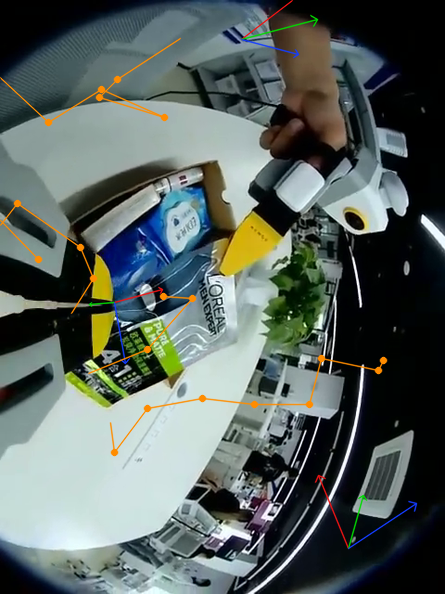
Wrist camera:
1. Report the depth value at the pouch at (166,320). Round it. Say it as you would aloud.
five inches
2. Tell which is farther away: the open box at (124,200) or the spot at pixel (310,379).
the spot at pixel (310,379)
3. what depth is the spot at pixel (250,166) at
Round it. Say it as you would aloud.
twenty-five inches
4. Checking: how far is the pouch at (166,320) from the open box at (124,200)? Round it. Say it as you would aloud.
six inches
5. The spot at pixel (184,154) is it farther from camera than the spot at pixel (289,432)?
nope
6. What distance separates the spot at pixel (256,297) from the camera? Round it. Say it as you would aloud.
twenty-eight inches
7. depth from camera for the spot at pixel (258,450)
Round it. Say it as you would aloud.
eighty-six inches
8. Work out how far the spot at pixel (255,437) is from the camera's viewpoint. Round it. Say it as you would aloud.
ninety-five inches
